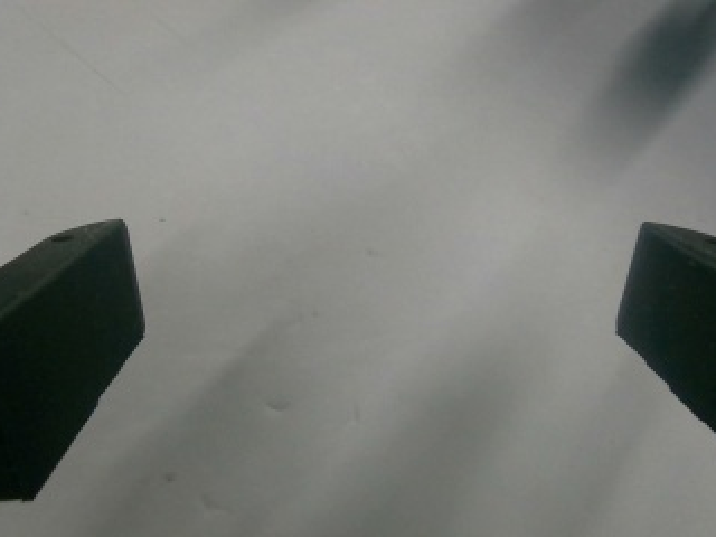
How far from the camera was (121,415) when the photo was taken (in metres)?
0.11

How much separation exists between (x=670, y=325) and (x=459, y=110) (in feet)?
0.34

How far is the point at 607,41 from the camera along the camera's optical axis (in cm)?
18.5

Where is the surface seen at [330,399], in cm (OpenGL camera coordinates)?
(-0.7, -3.1, -11.6)

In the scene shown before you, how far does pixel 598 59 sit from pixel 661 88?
2.5cm

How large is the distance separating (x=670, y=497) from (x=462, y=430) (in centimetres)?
5.1

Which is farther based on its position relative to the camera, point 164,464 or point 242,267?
point 242,267

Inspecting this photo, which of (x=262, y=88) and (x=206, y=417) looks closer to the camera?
(x=206, y=417)

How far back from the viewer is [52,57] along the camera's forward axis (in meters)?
0.15

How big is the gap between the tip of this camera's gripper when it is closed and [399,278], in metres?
0.03

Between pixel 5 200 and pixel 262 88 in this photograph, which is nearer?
pixel 5 200

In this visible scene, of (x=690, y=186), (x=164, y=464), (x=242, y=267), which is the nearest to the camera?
(x=164, y=464)

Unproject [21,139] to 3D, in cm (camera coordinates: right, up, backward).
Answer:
(-9.8, 3.7, -14.0)

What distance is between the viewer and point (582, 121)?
16.5 cm

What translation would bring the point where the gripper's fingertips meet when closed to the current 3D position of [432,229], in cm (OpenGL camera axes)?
(1.7, 0.7, -3.2)

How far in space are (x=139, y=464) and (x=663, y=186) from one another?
169mm

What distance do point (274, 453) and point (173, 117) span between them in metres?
0.10

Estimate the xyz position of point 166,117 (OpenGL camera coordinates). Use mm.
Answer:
(-59, 46, -148)

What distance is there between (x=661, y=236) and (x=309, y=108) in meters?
0.11

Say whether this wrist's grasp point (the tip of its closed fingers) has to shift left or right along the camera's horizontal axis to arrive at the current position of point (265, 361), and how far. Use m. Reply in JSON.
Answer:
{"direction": "left", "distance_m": 0.027}

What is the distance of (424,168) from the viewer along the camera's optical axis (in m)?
0.15

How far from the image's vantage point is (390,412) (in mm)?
116

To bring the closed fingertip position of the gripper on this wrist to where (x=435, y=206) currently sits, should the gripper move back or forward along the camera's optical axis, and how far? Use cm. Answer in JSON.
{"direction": "forward", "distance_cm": 3.6}

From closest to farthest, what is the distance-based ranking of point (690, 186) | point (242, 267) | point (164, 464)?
point (164, 464) → point (242, 267) → point (690, 186)

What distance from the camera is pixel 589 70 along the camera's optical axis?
17.7 centimetres

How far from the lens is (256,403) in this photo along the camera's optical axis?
0.374 feet

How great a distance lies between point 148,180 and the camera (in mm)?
138
